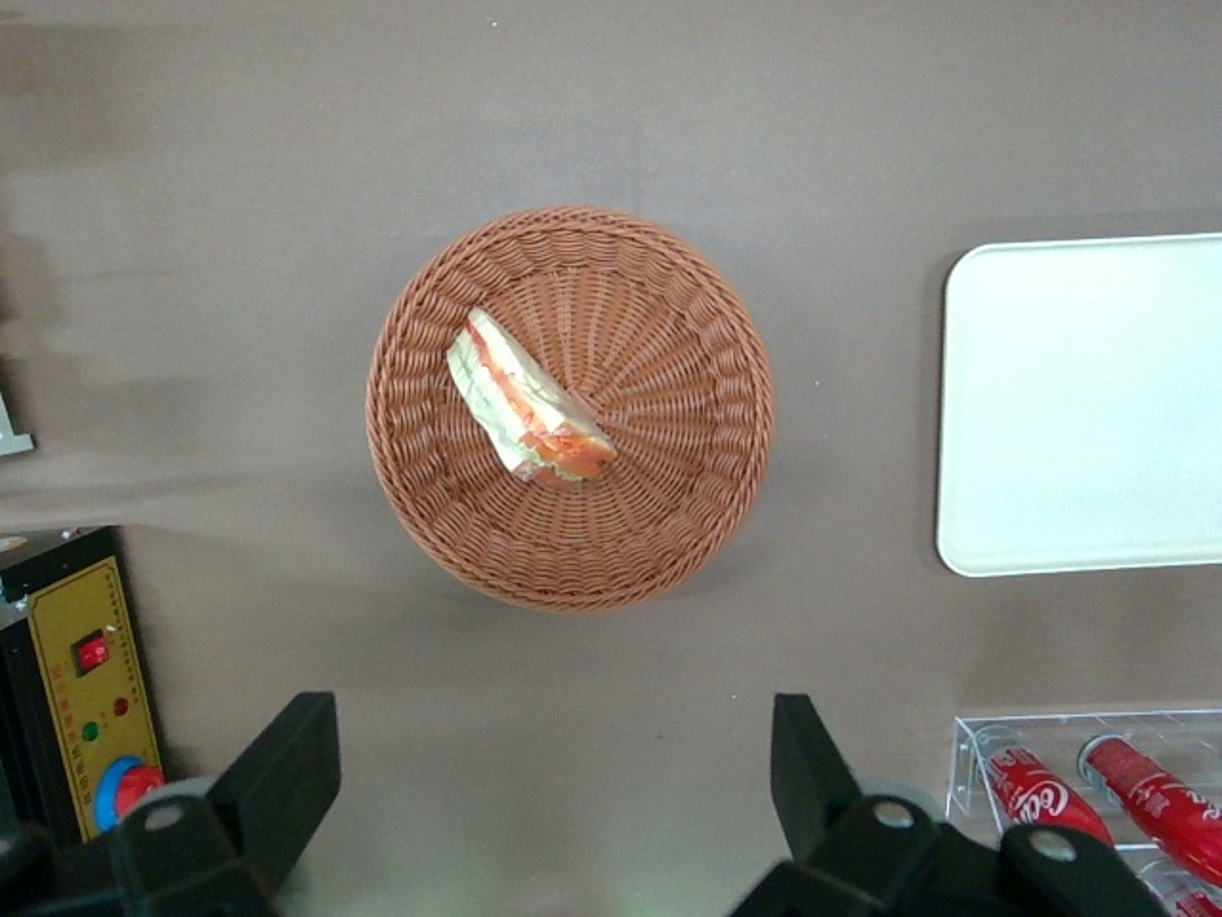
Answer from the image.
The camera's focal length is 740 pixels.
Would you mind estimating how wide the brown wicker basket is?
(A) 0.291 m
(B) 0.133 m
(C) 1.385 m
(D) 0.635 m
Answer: A
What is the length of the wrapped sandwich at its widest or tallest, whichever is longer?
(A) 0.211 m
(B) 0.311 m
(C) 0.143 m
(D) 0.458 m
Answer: C
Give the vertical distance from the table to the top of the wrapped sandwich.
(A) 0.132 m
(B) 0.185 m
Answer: A
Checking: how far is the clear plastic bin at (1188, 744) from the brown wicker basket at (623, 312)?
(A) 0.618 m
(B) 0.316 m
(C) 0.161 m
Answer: A
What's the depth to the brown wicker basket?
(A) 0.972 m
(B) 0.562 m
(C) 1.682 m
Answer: B
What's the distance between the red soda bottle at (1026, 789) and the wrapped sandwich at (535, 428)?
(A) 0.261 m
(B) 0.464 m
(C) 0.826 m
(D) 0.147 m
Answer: B
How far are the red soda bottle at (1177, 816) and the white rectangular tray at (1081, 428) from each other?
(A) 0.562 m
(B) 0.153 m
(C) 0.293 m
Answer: C
